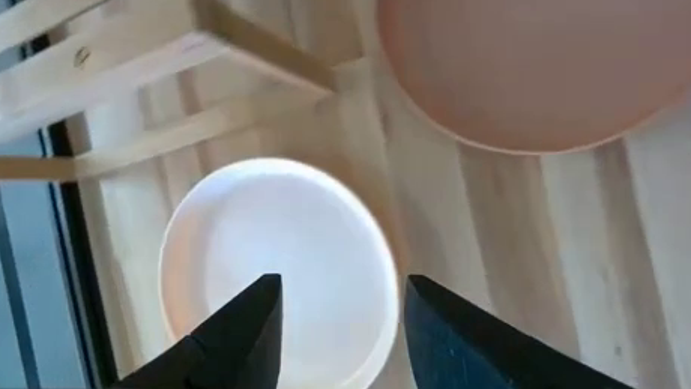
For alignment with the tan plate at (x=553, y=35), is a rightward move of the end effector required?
Yes.
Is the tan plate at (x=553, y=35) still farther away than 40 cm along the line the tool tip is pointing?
No.
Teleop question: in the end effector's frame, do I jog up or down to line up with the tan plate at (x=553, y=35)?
Up.
